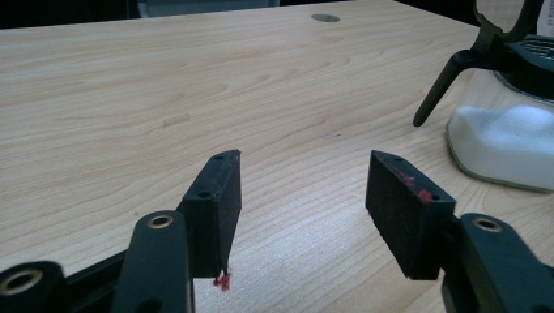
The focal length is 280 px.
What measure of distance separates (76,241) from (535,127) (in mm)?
277

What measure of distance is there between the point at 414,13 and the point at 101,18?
1.50 m

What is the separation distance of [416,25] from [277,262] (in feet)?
1.68

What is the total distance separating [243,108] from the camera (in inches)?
9.83

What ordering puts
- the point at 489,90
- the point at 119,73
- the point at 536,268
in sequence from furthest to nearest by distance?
the point at 119,73
the point at 489,90
the point at 536,268

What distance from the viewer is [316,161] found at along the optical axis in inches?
8.06

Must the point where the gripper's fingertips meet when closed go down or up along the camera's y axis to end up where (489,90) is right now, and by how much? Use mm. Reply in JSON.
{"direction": "up", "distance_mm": 50}

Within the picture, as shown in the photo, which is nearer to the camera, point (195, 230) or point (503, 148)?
point (195, 230)

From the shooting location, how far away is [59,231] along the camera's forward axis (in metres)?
0.15

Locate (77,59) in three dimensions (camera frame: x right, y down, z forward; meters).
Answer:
(-0.212, -0.104, 0.298)

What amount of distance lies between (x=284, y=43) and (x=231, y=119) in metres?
0.19

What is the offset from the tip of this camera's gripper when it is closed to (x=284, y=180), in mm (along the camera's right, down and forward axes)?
(-5, 8, 75)

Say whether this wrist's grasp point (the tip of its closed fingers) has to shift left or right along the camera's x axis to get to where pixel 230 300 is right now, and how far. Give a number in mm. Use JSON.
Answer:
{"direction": "left", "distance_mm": 31}

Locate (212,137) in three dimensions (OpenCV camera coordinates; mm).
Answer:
(-50, -15, 216)

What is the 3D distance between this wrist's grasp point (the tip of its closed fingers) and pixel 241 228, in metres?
0.06

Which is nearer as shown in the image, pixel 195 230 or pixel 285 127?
pixel 195 230

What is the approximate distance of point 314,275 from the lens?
140mm

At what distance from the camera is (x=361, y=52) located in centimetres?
37.4

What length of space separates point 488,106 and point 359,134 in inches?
3.43

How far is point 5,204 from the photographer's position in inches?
6.24

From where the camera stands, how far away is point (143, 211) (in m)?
0.16

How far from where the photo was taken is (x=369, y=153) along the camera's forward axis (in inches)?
8.51

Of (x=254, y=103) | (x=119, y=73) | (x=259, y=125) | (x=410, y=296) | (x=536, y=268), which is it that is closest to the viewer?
(x=536, y=268)

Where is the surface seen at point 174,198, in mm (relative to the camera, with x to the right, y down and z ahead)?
(-62, 25, 170)

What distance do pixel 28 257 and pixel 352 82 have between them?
291mm

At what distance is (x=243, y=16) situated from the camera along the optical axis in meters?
0.46
